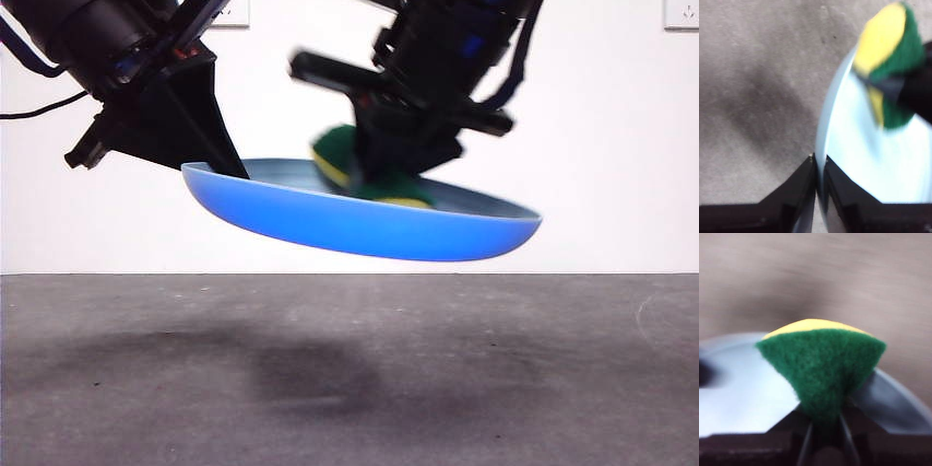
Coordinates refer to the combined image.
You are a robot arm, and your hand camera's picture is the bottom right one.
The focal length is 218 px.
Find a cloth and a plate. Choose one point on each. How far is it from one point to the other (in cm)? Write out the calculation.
Cloth: pixel (822, 364), depth ≈ 9.0 cm
Plate: pixel (729, 383), depth ≈ 21.0 cm
Offset across the image ≈ 9.4 cm
Depth offset = 21.0 − 9.0 = 12.0 cm
Total distance = √(offset across the image² + depth offset²) = √(9.4² + 12.0²) = 15.2 cm
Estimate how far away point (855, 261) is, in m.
0.317
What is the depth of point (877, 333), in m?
0.270
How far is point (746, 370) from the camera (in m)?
0.214
